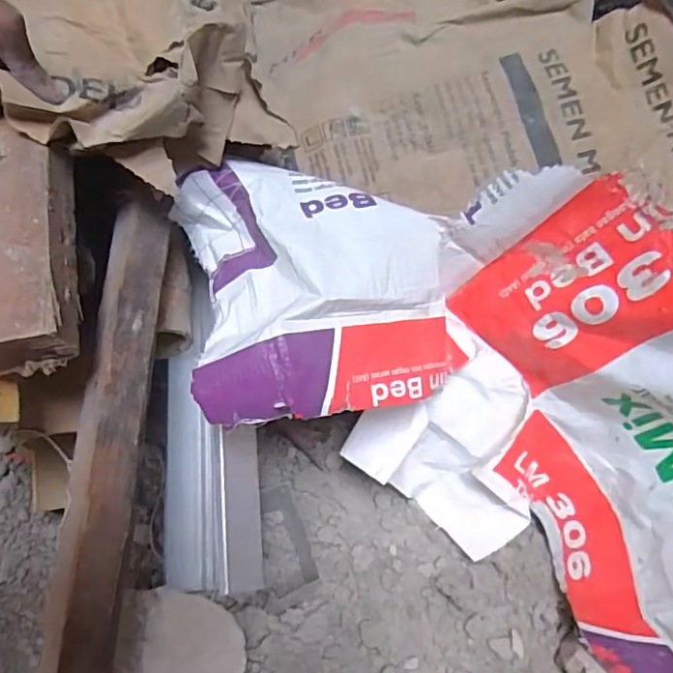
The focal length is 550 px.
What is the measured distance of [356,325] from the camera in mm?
347

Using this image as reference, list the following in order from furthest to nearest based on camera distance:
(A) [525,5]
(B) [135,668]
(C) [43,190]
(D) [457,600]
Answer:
(A) [525,5]
(D) [457,600]
(B) [135,668]
(C) [43,190]

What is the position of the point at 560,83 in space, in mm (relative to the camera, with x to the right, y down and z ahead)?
(175, -198, 443)

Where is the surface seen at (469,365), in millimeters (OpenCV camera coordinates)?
(103, 23, 435)

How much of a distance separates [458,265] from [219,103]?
0.659ft

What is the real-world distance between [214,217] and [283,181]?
0.176 ft

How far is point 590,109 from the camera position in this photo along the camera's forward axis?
1.459 feet

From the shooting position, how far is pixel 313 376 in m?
0.318

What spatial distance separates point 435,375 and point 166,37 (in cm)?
27.3

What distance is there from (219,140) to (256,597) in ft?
1.074

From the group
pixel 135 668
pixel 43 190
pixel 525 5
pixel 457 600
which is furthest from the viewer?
pixel 525 5

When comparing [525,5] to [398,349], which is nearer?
[398,349]

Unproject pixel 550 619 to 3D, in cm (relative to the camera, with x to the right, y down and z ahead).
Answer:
(16.7, 22.2, 44.1)

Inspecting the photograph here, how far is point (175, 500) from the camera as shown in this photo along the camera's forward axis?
43.1 centimetres

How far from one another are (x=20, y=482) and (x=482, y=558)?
0.375 meters

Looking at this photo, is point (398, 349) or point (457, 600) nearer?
point (398, 349)

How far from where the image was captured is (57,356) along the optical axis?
287mm

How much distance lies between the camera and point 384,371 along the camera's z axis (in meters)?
0.348

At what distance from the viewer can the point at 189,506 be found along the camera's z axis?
430mm

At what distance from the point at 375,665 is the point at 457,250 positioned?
0.319 metres

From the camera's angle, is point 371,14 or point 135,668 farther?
point 371,14

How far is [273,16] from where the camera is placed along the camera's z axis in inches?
23.53

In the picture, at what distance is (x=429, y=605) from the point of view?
1.445ft
